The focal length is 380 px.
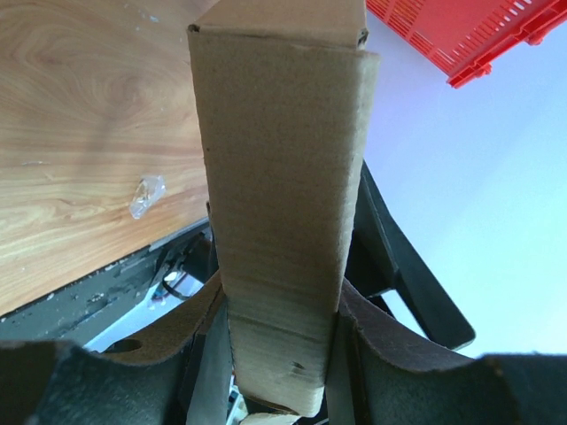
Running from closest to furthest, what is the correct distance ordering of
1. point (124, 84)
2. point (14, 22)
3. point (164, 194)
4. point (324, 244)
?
point (324, 244) → point (14, 22) → point (124, 84) → point (164, 194)

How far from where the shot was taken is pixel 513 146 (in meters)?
0.770

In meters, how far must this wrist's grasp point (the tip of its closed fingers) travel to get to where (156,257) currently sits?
0.381

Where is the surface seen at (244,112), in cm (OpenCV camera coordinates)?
(-0.8, -2.0, 7.6)

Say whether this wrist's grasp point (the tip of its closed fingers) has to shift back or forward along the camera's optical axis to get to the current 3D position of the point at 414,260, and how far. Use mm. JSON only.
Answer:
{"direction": "forward", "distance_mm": 62}

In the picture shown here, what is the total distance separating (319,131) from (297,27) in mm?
19

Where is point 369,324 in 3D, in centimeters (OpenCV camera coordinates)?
(2.3, 3.0, 10.4)

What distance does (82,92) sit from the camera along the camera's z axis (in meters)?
0.197

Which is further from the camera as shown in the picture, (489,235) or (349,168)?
(489,235)

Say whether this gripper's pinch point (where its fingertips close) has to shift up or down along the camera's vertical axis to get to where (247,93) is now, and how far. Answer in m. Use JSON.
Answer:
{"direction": "up", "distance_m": 0.041}

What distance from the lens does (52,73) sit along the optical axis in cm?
17.2

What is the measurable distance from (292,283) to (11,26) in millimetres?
142

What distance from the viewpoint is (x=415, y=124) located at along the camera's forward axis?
2.612 feet

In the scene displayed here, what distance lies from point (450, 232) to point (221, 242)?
81.0 cm

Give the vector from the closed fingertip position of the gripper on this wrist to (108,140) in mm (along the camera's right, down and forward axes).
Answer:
(-110, -65, 95)

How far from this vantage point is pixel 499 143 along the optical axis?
0.774 m

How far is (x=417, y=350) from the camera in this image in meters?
0.082

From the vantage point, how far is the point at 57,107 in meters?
0.186

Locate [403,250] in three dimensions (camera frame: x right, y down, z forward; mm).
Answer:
(66, 21, 211)

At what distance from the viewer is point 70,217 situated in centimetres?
25.5

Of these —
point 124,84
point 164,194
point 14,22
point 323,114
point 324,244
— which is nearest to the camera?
point 323,114

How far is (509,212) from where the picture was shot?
0.792m

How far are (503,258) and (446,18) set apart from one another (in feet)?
1.694

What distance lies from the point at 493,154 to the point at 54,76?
0.808 m

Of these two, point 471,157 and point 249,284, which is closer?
point 249,284

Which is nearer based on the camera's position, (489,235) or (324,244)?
(324,244)

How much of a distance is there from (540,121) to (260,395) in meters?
0.831
